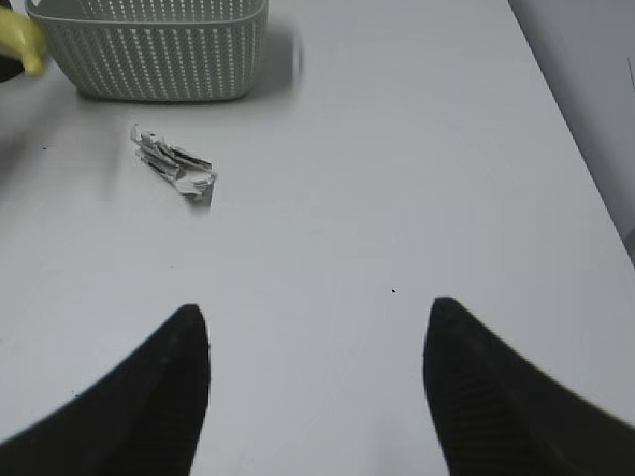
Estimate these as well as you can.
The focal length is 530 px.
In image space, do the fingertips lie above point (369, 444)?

yep

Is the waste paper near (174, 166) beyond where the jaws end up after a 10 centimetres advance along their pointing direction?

yep

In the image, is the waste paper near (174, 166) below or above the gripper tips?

above

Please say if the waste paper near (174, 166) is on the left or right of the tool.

left

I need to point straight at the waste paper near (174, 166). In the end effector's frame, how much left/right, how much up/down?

left 11.3 centimetres, then down 5.7 centimetres

